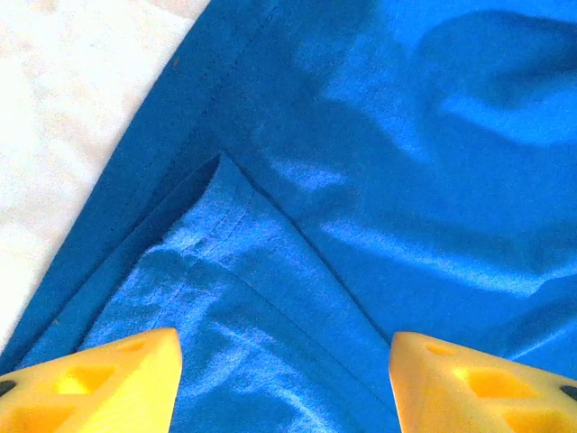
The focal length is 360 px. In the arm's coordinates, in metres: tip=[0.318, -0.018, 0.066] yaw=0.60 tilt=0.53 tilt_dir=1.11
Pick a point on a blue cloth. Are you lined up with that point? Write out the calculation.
Blue cloth: pixel (335, 176)
Where the gripper would land: (230, 288)
Offset right in the image: about 0.046 m
Offset up in the image: about 0.040 m
Image right, in the arm's axes = (cos(yaw), sin(yaw)) = (cos(0.60), sin(0.60)) = (0.825, 0.565)
Image up, in the arm's axes = (-sin(yaw), cos(yaw)) = (-0.565, 0.825)
Move = offset right * image right + offset up * image up = 0.046 * (0.825, 0.565) + 0.040 * (-0.565, 0.825) = (0.015, 0.059) m
New position = tip + move = (0.318, -0.018) + (0.015, 0.059) = (0.333, 0.041) m
Length of the move = sqrt(0.015^2 + 0.059^2) = 0.061 m
Lined up (within 0.02 m)? 0.061 >= 0.02, so no
